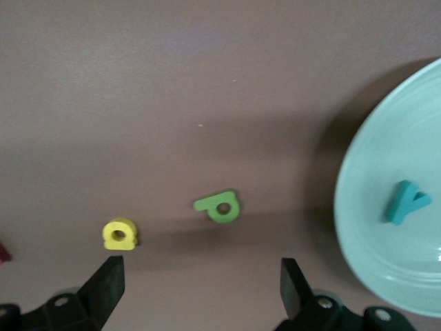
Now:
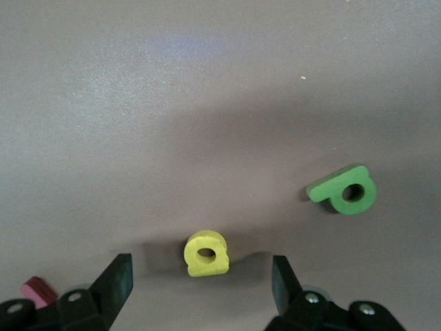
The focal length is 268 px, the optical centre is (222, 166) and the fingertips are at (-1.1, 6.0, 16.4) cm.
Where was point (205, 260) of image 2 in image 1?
[117, 238]
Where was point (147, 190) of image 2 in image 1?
[85, 182]
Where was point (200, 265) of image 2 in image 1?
[113, 241]
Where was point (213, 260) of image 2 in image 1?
[123, 239]
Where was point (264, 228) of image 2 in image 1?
[164, 222]
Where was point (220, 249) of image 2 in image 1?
[129, 233]
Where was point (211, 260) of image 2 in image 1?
[121, 239]
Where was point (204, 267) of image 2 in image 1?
[116, 244]
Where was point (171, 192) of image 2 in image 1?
[102, 187]
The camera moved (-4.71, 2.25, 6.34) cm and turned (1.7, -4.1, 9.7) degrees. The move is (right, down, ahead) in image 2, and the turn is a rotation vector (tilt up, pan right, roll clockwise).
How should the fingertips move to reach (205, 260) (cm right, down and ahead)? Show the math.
Same point in image 1: (117, 238)
Lens distortion: small
Without the rotation = (117, 238) rotated by (-1.7, 4.1, -9.7) degrees = (152, 260)
Parallax in x = 152 − 205 = -53 px
Pixels from centre = 152 − 222 = -70 px
Depth = (focal length × move right − pixels from centre × move ahead) / parallax = (268 × (-4.71) − (-70) × 6.34) / (-53) = (-1262.28 − (-443.8)) / (-53) = -818.48 / (-53) = 15.4 cm
Right of the camera = (x − centre x) × depth / focal length = (205 − 222) × 15.4 / 268 = -1.0 cm
Down from the camera = (y − centre y) × depth / focal length = (260 − 166) × 15.4 / 268 = 5.4 cm
From the fingertips = (right, down, depth) − fingertips = (-1.0, 5.4, 15.4) − (-1.1, 6.0, 16.4) = (0.1, -0.6, -1.0) cm
Between the fingers? yes
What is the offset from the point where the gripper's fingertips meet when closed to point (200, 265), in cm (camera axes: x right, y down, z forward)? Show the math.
Same point in image 1: (113, 241)
Lens distortion: small
Without the rotation = (113, 241) rotated by (-1.7, 4.1, -9.7) degrees = (148, 263)
Parallax in x = 148 − 200 = -52 px
Pixels from centre = 148 − 222 = -74 px
Depth = (focal length × move right − pixels from centre × move ahead) / parallax = (268 × (-4.71) − (-74) × 6.34) / (-52) = (-1262.28 − (-469.16)) / (-52) = -793.12 / (-52) = 15.3 cm
Right of the camera = (x − centre x) × depth / focal length = (200 − 222) × 15.3 / 268 = -1.3 cm
Down from the camera = (y − centre y) × depth / focal length = (265 − 166) × 15.3 / 268 = 5.7 cm
From the fingertips = (right, down, depth) − fingertips = (-1.3, 5.7, 15.3) − (-1.1, 6.0, 16.4) = (-0.2, -0.3, -1.1) cm
Between the fingers? yes
